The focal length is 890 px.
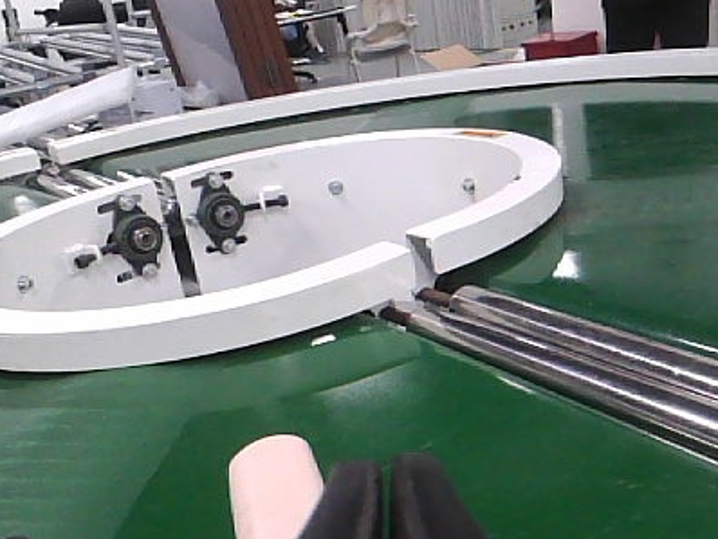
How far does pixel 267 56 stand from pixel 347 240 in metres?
1.10

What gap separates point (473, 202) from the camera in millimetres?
1093

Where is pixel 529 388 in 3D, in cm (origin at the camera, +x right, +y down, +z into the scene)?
(10.2, 7.1, 52.6)

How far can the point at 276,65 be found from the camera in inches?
86.67

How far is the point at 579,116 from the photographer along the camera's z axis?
4.320 feet

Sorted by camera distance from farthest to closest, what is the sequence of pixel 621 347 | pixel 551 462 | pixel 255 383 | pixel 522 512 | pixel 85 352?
pixel 85 352, pixel 255 383, pixel 621 347, pixel 551 462, pixel 522 512

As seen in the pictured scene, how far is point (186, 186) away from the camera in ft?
3.82

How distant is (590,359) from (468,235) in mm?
202

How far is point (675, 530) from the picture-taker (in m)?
0.38

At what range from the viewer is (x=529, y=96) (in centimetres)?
157.4

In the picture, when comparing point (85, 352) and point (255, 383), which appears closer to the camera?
point (255, 383)

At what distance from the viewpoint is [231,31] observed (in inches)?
84.81

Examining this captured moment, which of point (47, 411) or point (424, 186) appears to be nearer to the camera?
point (47, 411)

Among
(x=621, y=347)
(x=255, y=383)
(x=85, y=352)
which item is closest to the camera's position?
(x=621, y=347)

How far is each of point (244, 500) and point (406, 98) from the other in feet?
4.97

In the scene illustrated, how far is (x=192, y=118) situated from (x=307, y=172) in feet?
2.06

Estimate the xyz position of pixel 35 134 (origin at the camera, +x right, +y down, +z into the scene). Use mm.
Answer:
(-737, -308, 2075)

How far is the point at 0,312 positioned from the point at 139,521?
31.8cm

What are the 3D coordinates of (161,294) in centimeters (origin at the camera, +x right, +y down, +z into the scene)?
(-25.5, 3.3, 116.1)

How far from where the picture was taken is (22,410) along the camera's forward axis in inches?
24.33

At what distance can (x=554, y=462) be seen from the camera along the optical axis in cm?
44.3

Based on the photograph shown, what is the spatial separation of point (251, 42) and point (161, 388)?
66.07 inches

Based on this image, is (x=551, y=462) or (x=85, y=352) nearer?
(x=551, y=462)
